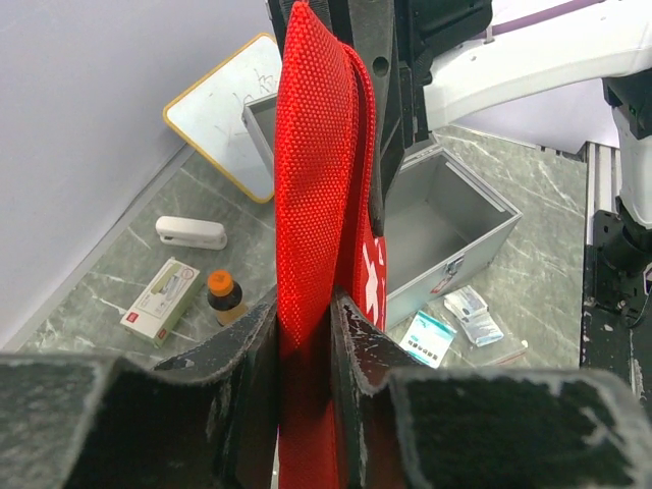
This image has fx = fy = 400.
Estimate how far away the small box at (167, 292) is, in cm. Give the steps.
Actual size ≈ 11.1 cm
Endpoints: (139, 335), (186, 265)
Apparent size = √((186 - 139)² + (335 - 265)²) = 84 px
Depth = focal length · actual size / apparent size = 400 · 11.1 / 84 = 52.9 cm
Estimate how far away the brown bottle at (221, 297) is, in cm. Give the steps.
Actual size ≈ 4.4 cm
Endpoints: (209, 304), (241, 287)
Apparent size = √((241 - 209)² + (304 - 287)²) = 36 px
Depth = focal length · actual size / apparent size = 400 · 4.4 / 36 = 48.9 cm
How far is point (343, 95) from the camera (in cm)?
10.5
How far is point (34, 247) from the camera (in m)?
0.54
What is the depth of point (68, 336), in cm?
54.1
